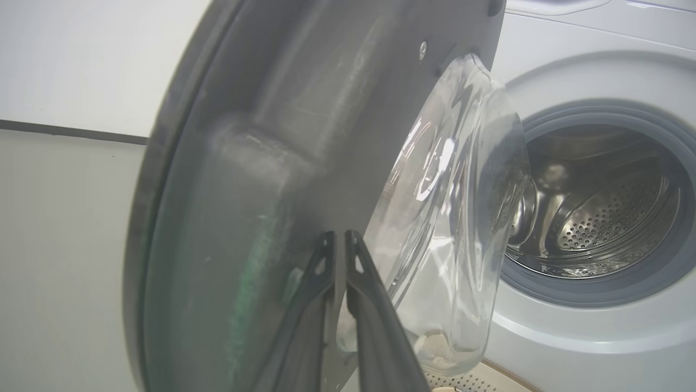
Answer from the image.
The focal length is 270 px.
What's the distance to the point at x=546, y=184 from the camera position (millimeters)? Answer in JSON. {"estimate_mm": 720}
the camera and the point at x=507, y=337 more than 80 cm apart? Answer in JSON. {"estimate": false}
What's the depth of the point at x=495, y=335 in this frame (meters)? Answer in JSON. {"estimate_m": 0.529}
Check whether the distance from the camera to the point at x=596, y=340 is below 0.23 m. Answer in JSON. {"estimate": false}
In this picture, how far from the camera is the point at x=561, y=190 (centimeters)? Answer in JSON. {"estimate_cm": 70.3}
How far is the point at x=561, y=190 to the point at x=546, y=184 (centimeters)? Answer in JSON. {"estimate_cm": 3.9}
